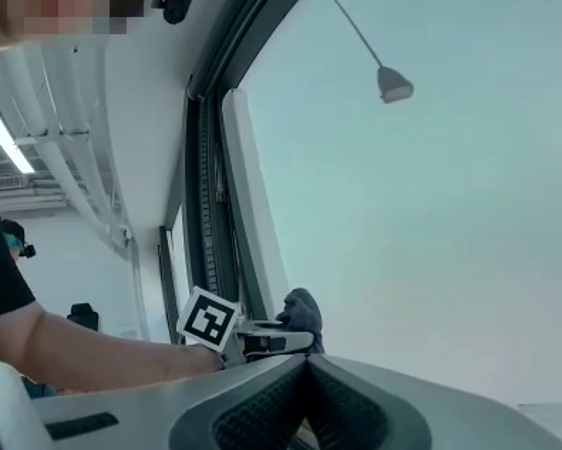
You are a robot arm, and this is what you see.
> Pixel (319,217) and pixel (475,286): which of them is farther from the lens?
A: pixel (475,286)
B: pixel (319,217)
B
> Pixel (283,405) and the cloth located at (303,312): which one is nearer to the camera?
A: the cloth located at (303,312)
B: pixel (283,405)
B
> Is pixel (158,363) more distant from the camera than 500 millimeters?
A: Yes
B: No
B
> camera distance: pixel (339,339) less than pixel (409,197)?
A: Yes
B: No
B
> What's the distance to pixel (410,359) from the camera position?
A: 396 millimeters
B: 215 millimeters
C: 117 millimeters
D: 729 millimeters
B
